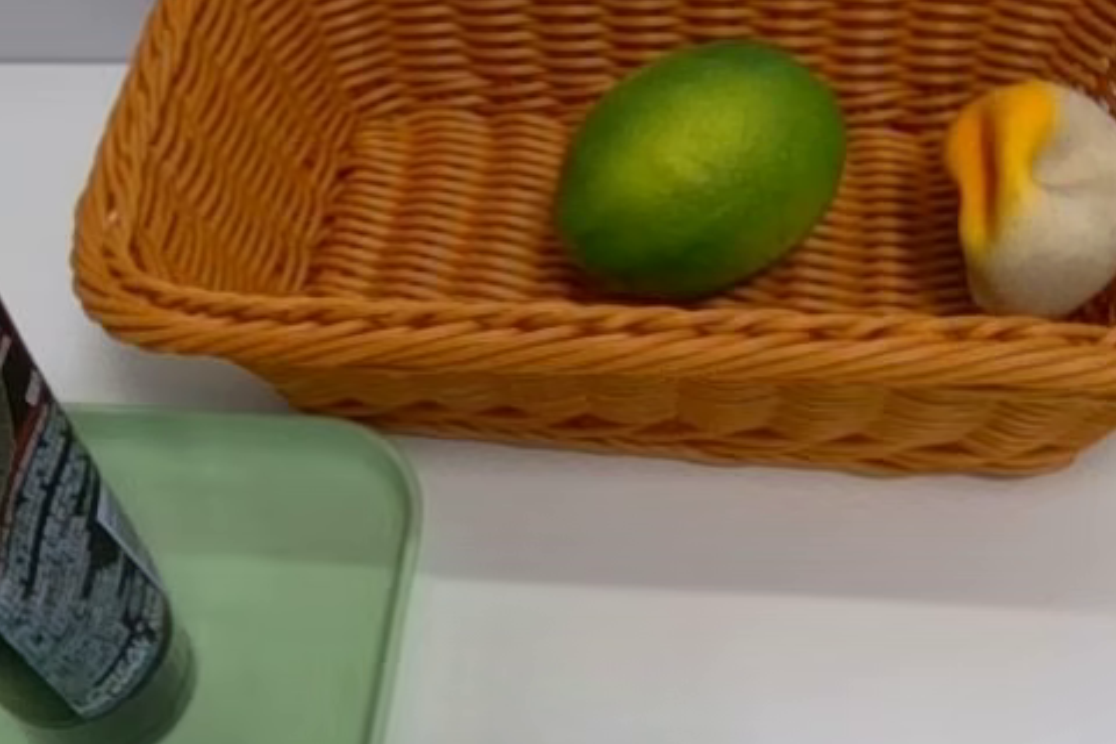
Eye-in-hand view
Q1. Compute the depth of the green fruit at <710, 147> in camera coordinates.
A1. About 396mm

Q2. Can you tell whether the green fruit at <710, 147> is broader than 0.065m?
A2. Yes

